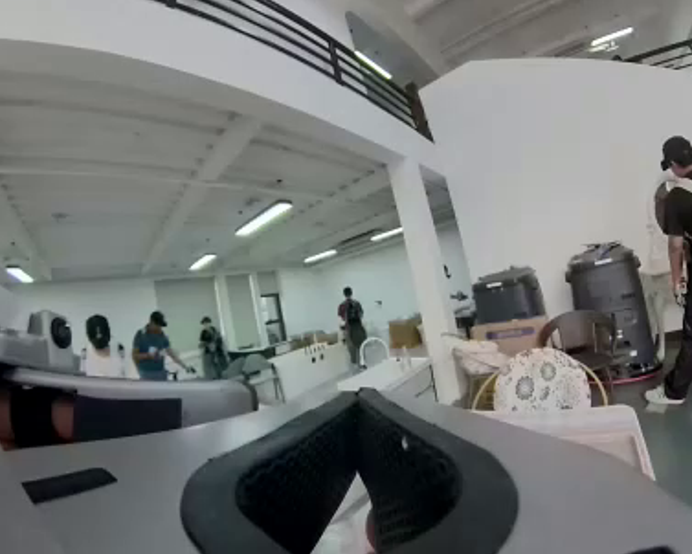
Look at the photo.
Please verify whether the lens is less than 5 feet from the surface at [197, 210]. Return a boolean. Answer: False
Find the distance between the surface at [547, 226] and the camera. Answer in feet. Answer: 7.7
Judging from the image, how far is the surface at [234, 213] from the surface at [355, 74], in feet? Answer: 7.5
The surface at [355, 74]: less than 3 feet from camera? Return a boolean. Answer: False
Along the viewing direction, how far away is the surface at [446, 123], in feet? Answer: 9.7
How far from the camera would you say the surface at [197, 81] is, in feet? Answer: 3.5
